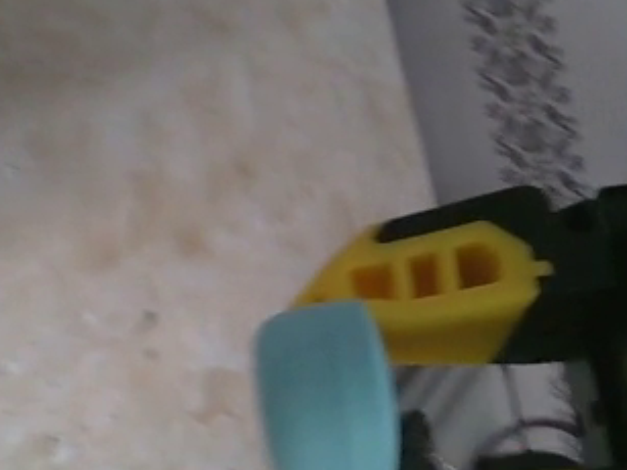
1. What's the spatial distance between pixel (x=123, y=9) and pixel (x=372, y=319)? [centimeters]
About 27.3 cm
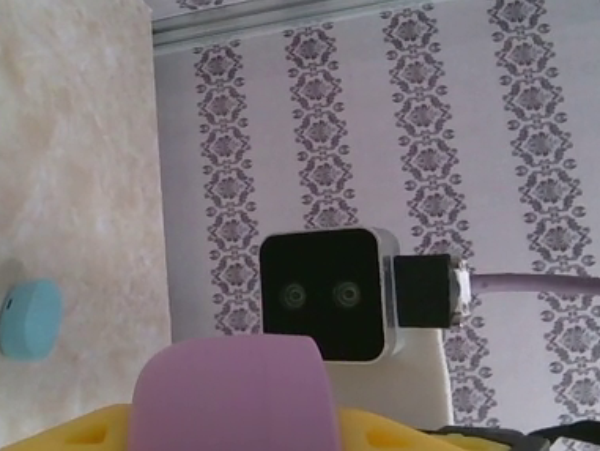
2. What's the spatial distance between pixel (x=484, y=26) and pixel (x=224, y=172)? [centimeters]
About 39.4 cm
